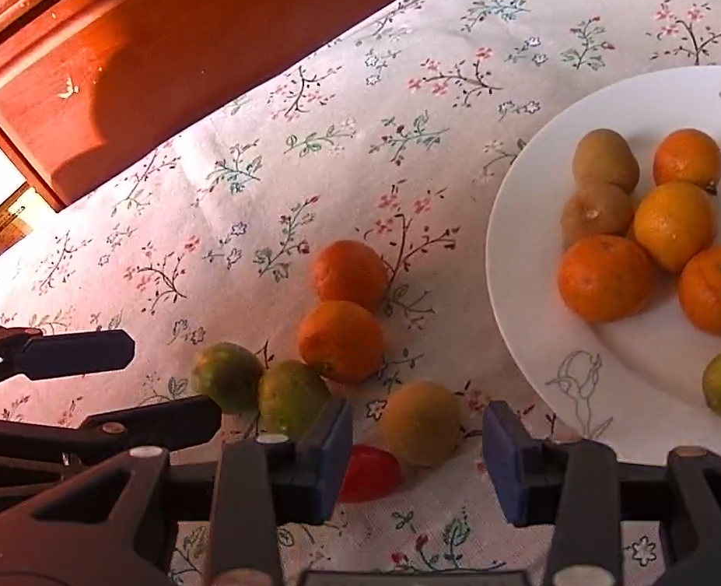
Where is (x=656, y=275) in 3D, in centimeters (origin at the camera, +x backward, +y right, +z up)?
(-19.4, 10.9, 0.6)

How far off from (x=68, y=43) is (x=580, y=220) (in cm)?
33.7

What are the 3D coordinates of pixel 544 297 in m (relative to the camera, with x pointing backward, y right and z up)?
(-0.205, 0.067, -0.002)

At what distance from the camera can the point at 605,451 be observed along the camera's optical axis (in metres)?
0.09

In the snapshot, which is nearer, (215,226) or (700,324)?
(700,324)

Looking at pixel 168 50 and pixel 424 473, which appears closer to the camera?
pixel 424 473

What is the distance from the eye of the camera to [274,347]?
0.25 m

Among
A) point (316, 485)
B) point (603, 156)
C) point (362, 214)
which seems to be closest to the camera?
point (316, 485)

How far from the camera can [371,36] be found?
370 mm

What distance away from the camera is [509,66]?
11.98 inches

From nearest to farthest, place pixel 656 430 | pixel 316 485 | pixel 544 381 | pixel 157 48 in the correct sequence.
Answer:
pixel 316 485 → pixel 656 430 → pixel 544 381 → pixel 157 48

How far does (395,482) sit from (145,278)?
0.645ft

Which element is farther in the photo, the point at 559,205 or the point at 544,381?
the point at 559,205

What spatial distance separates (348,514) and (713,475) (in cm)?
14.5

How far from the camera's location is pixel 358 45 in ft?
1.21

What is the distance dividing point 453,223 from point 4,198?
478 millimetres

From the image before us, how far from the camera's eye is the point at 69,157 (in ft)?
1.26

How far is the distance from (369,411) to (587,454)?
137mm

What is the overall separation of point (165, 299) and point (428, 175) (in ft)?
0.50

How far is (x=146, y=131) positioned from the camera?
394mm

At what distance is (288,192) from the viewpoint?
313 mm

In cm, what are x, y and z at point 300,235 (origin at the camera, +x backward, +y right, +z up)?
(-29.0, -3.0, 2.9)

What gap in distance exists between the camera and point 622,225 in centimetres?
19.5
